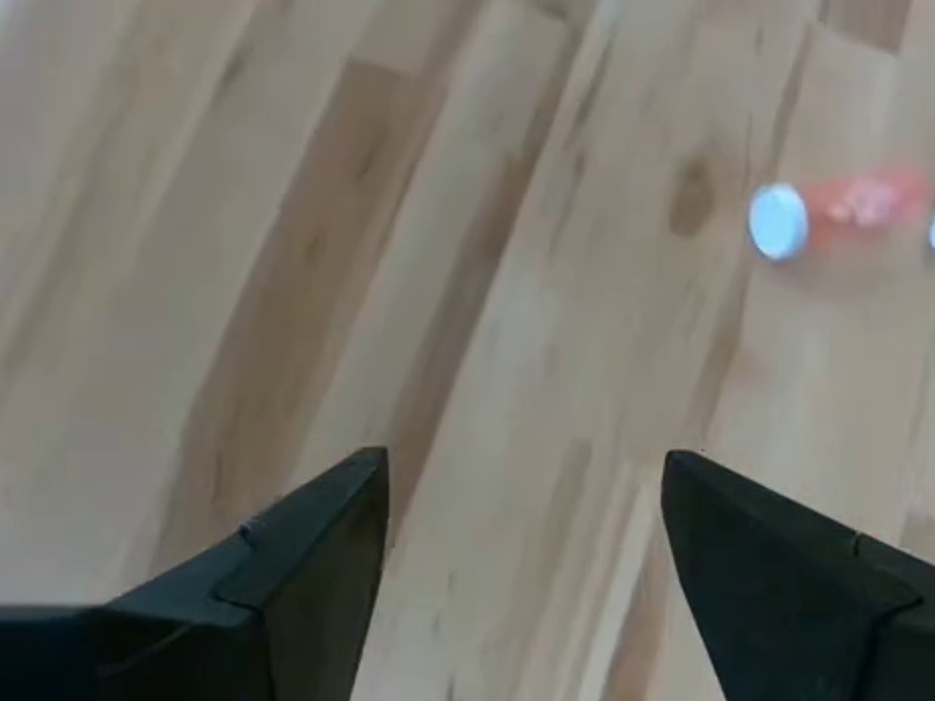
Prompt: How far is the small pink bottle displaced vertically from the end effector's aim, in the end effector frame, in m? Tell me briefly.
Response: Go 0.026 meters up.

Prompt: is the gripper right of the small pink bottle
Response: no

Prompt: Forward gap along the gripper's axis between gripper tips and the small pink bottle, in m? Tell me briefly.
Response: About 0.156 meters along the axis.

